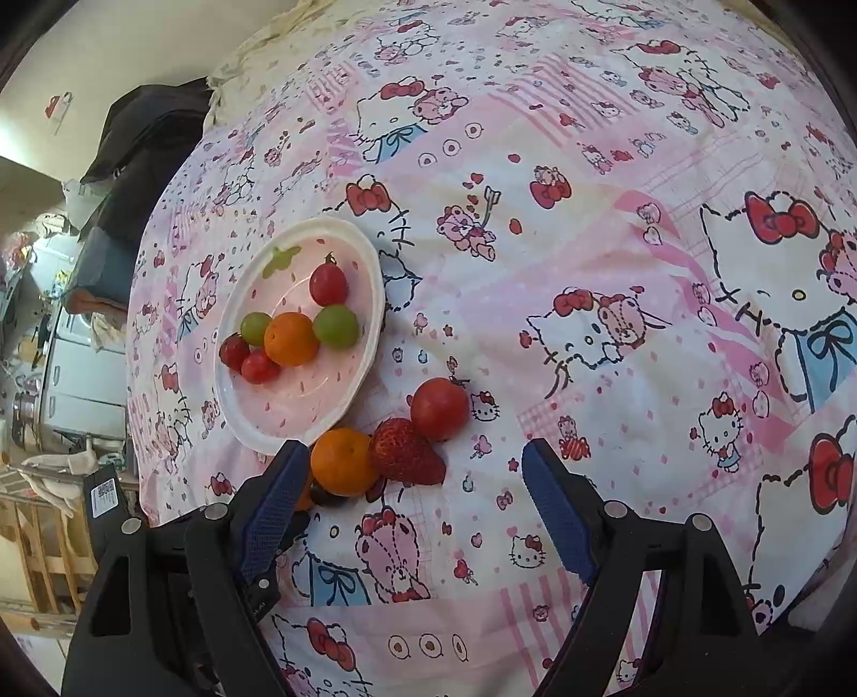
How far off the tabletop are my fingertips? 40 mm
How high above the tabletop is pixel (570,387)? 0 mm
